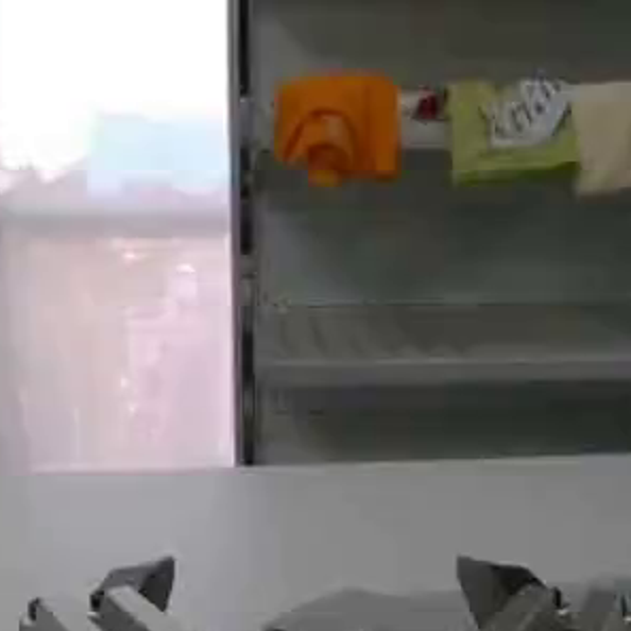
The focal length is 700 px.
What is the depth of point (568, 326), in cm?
134.5
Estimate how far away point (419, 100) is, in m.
1.094
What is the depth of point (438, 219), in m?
1.449
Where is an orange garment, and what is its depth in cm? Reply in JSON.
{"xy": [338, 126], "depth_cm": 101.1}
